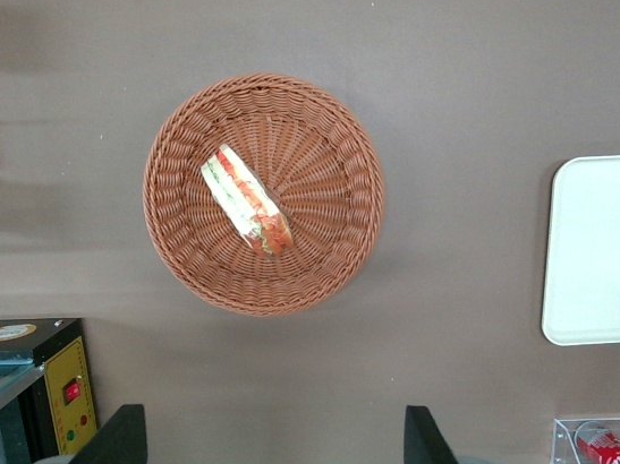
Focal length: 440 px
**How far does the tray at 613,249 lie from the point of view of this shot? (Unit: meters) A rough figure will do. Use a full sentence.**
In this image, the depth of the tray at 613,249 is roughly 0.61 meters.

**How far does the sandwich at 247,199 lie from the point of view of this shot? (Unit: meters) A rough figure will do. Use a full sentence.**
In this image, the depth of the sandwich at 247,199 is roughly 0.48 meters.

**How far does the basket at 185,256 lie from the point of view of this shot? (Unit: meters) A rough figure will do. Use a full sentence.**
In this image, the depth of the basket at 185,256 is roughly 0.57 meters.

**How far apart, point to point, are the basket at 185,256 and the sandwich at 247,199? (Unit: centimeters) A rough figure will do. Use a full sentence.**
The direct distance between the basket at 185,256 and the sandwich at 247,199 works out to 14 centimeters.

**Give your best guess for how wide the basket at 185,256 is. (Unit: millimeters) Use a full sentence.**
The width of the basket at 185,256 is 292 millimeters.

